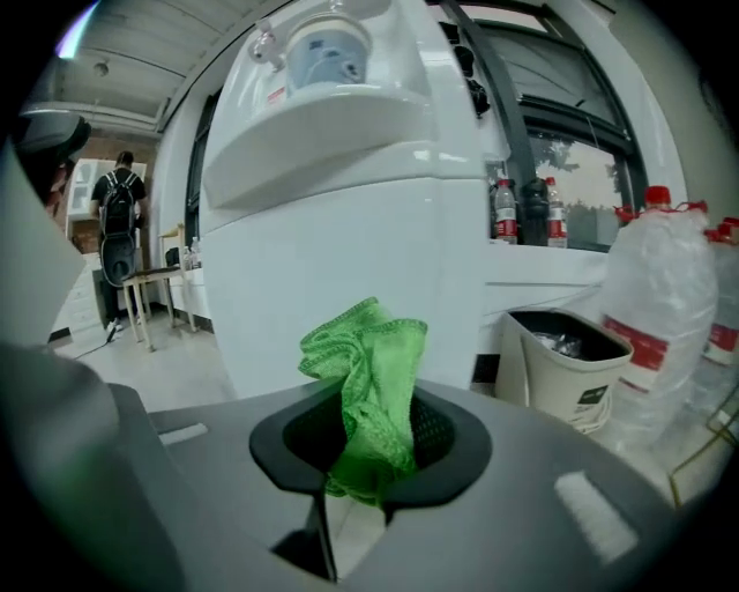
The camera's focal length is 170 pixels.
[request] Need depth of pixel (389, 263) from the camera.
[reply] 4.1 inches
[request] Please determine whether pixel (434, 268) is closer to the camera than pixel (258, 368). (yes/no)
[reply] yes
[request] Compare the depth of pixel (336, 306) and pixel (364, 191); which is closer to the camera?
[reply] pixel (364, 191)
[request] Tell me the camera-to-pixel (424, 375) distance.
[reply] 4.5 inches
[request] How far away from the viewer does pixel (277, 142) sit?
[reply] 3.3 inches
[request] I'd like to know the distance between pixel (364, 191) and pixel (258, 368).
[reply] 7.9 inches
